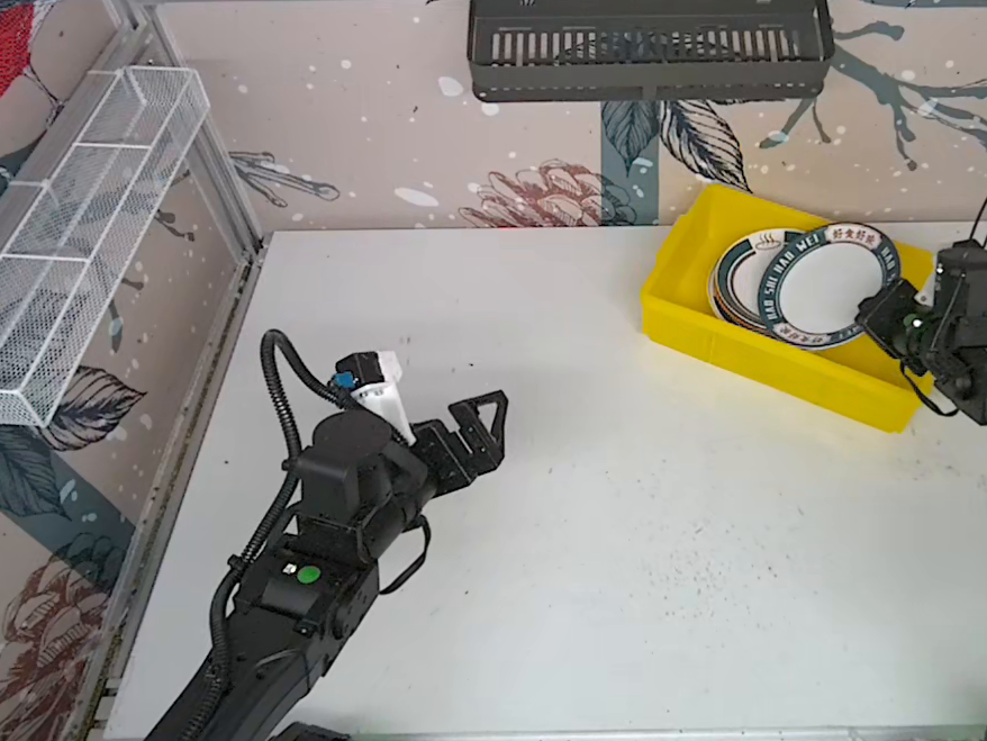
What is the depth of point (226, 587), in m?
0.583
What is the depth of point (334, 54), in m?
1.066
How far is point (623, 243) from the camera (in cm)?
128.2
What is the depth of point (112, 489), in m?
0.961
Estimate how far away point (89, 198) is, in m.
0.853
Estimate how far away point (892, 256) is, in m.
0.980
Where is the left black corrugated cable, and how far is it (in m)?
(170, 740), 0.471 m
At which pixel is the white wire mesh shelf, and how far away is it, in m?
(0, 335), 0.727 m
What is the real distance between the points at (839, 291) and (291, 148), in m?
0.788
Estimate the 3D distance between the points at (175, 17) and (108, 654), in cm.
75.4
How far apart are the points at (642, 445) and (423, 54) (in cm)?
57.0
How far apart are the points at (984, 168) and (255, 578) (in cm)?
111.3
